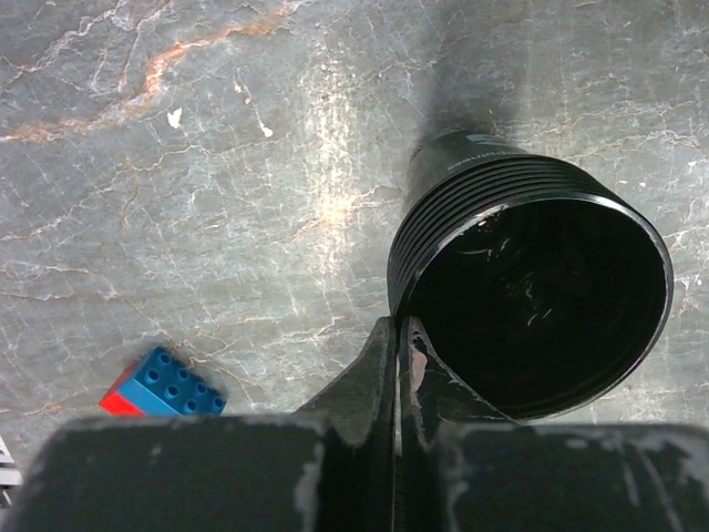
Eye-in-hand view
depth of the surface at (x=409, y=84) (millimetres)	235
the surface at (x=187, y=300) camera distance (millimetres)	315
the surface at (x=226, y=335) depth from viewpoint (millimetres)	325
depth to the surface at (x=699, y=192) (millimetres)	240
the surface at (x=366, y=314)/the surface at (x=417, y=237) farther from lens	surface at (x=366, y=314)
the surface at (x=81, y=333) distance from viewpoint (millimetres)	338
